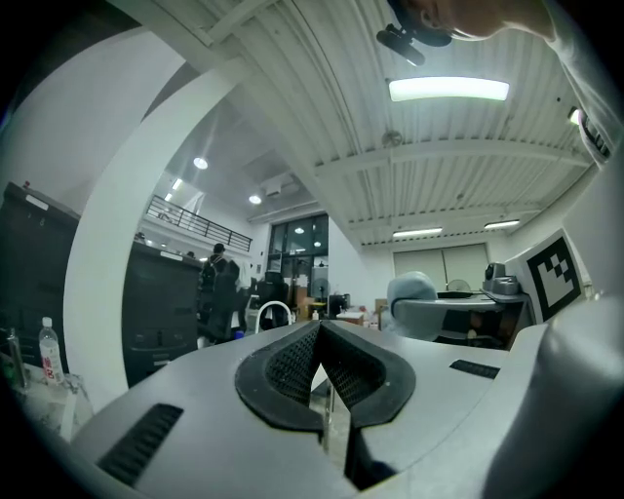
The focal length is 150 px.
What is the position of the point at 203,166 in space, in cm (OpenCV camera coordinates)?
(-409.1, -298.2, 412.8)

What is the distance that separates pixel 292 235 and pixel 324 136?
220.79 inches

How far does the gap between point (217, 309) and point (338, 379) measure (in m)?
1.557

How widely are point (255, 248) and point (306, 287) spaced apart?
338.9 centimetres

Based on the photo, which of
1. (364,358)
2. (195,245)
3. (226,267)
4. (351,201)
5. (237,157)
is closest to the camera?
(364,358)

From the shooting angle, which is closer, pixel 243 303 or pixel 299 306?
pixel 243 303

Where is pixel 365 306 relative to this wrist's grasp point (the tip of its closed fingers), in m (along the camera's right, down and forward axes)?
(1.596, 1.881, 4.527)

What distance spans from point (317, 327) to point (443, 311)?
0.108 metres

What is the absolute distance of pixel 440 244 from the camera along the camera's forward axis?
166.83 inches

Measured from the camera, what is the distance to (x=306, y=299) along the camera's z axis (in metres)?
5.227

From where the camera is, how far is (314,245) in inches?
249.17

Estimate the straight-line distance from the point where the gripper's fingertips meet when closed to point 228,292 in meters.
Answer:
1.498

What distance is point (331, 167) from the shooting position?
6.168 feet

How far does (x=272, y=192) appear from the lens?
18.148ft

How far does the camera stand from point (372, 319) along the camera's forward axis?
434.3cm

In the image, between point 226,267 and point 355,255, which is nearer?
point 226,267

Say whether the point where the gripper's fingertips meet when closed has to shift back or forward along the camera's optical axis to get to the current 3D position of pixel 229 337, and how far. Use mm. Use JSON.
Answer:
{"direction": "forward", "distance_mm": 1071}

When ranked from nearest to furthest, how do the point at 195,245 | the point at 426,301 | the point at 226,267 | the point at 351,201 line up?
the point at 426,301, the point at 226,267, the point at 351,201, the point at 195,245

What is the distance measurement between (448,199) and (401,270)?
2.868 metres

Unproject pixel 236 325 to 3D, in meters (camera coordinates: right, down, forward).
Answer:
(-0.821, 0.777, 1.298)

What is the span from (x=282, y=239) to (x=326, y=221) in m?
2.324

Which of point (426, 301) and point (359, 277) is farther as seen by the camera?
point (359, 277)

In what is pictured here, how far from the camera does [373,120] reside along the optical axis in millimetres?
1252

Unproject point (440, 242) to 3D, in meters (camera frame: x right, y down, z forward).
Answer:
(4.242, -0.231, 4.242)

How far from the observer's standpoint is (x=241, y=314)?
1392mm

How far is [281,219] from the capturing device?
23.000 ft

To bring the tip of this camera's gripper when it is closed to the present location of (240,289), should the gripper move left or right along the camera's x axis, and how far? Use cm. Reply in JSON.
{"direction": "left", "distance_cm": 77.5}
